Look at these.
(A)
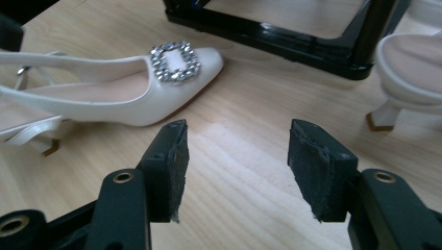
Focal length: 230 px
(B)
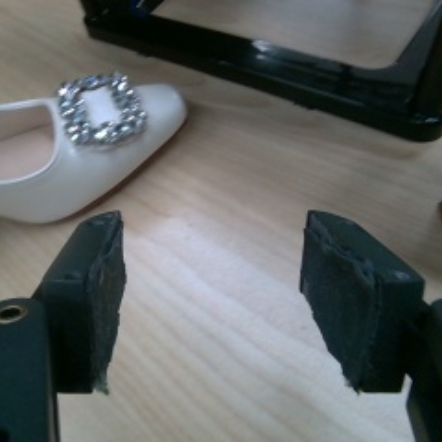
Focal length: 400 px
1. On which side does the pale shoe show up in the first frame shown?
left
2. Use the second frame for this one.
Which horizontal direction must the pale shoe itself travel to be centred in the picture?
right
